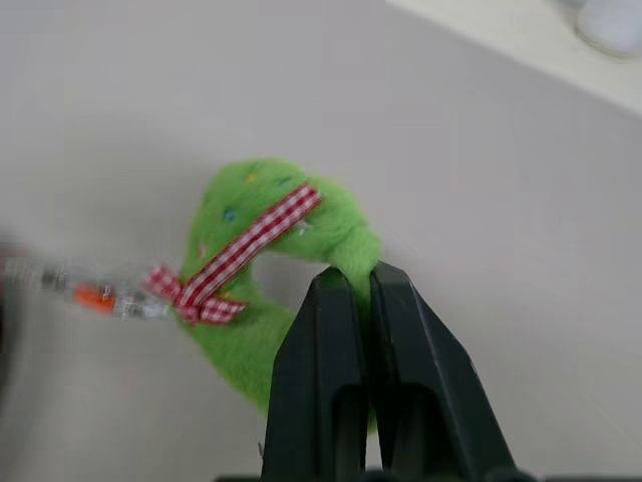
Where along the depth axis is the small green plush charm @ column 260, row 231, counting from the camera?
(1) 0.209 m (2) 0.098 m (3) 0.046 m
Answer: 2
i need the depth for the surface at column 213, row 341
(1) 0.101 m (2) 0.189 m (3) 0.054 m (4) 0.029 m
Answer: 1
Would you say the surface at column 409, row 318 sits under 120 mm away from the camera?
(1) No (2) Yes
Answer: 2
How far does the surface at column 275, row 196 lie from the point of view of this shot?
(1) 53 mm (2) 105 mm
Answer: 2
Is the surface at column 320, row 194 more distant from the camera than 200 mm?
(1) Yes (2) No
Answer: 2
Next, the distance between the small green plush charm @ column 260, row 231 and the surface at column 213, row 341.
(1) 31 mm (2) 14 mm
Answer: 1
